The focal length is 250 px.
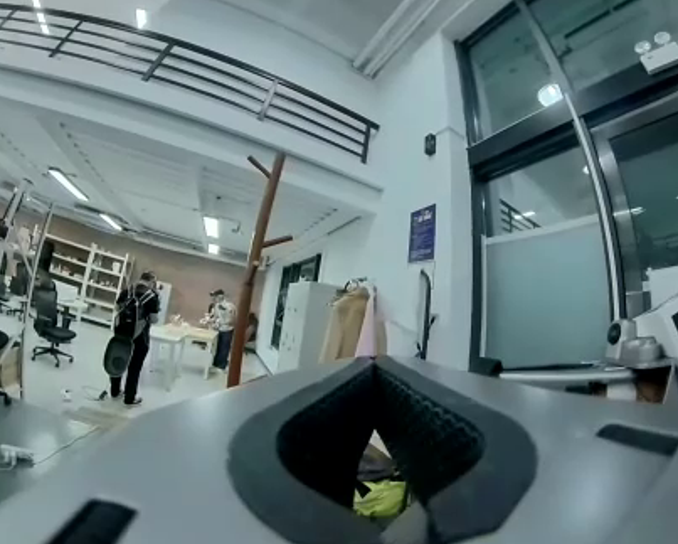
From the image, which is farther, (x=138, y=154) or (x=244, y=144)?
(x=138, y=154)

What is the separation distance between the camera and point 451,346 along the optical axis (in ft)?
5.241

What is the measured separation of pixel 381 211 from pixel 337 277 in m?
1.112

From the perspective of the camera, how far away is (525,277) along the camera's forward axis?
1.475 metres

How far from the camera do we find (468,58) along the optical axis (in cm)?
211.4

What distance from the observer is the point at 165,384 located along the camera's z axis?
11.096ft

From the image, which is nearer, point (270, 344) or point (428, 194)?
point (428, 194)

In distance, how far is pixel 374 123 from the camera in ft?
9.648

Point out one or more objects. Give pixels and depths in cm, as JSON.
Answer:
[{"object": "coat rack", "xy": [256, 258], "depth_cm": 70.7}]

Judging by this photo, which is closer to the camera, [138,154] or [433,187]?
[433,187]

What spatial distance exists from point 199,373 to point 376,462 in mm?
4143

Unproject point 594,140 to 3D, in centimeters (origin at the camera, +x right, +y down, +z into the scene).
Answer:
(158.6, -77.4, 97.9)

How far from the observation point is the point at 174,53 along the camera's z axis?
194.2cm

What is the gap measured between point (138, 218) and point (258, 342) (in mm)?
4425

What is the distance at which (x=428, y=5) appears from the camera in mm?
1881

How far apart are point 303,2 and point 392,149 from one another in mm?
2670

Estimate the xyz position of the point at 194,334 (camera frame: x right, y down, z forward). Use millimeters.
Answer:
(-2551, 1138, 4276)

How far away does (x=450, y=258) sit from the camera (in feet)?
5.482
